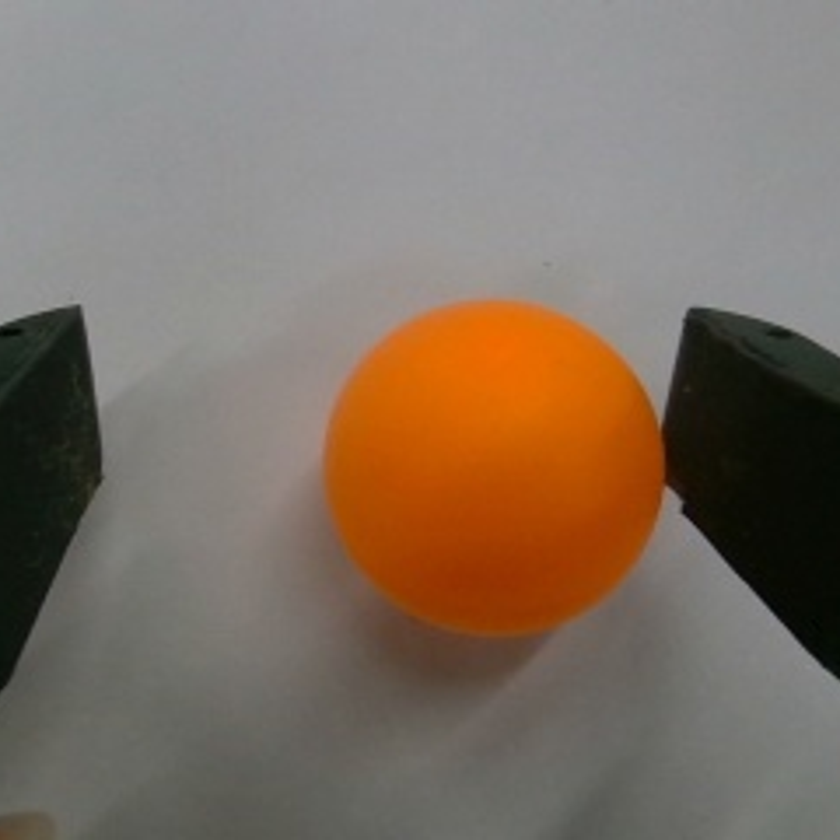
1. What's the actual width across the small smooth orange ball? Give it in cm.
3.8 centimetres.
